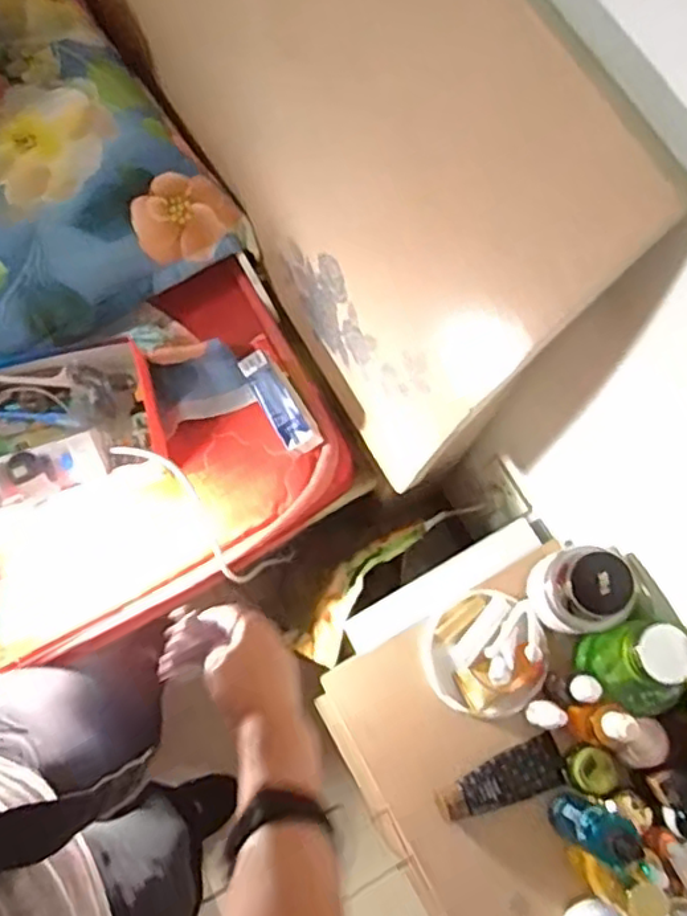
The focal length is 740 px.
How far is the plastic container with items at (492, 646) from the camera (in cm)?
89.2
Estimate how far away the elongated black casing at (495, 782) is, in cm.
87.1
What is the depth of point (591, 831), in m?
0.770
